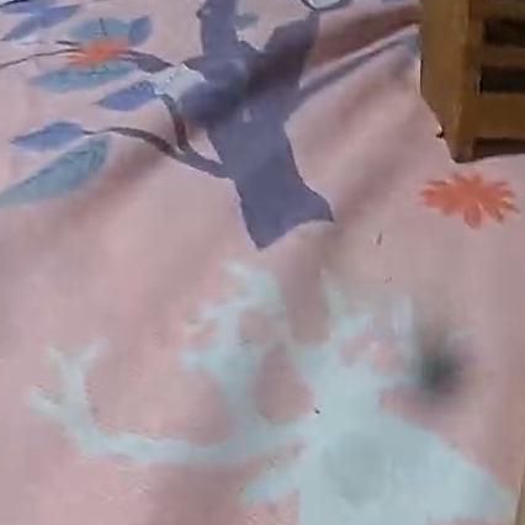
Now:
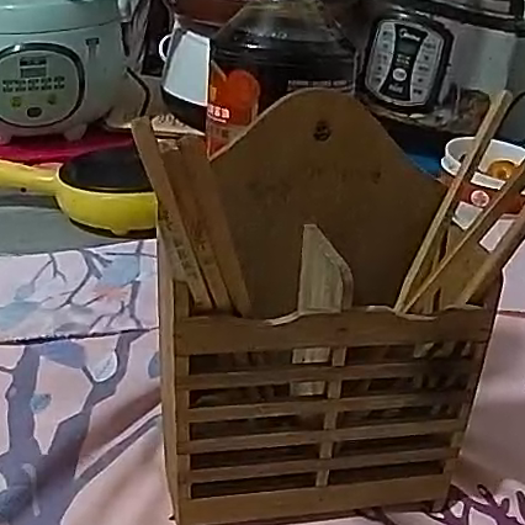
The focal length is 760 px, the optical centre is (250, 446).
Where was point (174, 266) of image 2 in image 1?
out of view
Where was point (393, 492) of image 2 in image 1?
out of view
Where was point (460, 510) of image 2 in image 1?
out of view
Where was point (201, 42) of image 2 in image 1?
out of view
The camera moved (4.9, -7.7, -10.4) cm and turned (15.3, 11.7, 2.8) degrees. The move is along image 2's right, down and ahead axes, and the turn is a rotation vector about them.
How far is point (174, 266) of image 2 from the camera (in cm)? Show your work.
In image 1: out of view, so can't triangulate
Depth by eye ≈ 28.9 cm
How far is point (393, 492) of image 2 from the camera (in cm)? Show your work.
In image 1: out of view, so can't triangulate
Depth by eye ≈ 37.6 cm
